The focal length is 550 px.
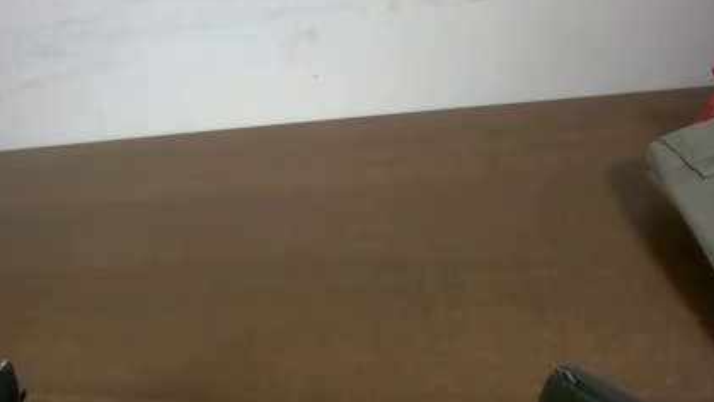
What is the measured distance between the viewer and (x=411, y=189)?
0.48 metres

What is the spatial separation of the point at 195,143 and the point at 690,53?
0.52 meters

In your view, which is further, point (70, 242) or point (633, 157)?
point (633, 157)

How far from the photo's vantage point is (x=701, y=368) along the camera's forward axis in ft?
1.01

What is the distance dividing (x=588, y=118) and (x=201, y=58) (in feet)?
1.33

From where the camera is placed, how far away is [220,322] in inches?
14.17

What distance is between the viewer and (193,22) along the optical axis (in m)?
0.58

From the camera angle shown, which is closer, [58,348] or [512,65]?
[58,348]

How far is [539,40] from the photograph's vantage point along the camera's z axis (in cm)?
58.9

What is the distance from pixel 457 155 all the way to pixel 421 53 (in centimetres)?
13.4

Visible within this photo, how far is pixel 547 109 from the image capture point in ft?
1.97

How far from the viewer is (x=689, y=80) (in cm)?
61.1

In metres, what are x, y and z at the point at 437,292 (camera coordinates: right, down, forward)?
(0.050, 0.059, 0.371)

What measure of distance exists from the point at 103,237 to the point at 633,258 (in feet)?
1.34

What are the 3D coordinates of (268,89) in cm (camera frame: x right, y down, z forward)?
(-10.1, -12.6, 61.6)

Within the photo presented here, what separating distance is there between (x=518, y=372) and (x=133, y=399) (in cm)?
21.6

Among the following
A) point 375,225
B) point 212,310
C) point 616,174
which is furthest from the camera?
point 616,174

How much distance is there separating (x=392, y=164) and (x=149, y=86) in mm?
304

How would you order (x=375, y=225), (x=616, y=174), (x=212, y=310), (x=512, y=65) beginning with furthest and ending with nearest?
(x=512, y=65) > (x=616, y=174) > (x=375, y=225) > (x=212, y=310)

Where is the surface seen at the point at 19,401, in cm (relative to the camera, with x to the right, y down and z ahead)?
(-5.8, 3.5, 8.9)

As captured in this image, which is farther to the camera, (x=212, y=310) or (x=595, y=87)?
(x=595, y=87)

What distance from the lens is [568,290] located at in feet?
1.20

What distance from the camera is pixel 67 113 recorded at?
2.078 ft
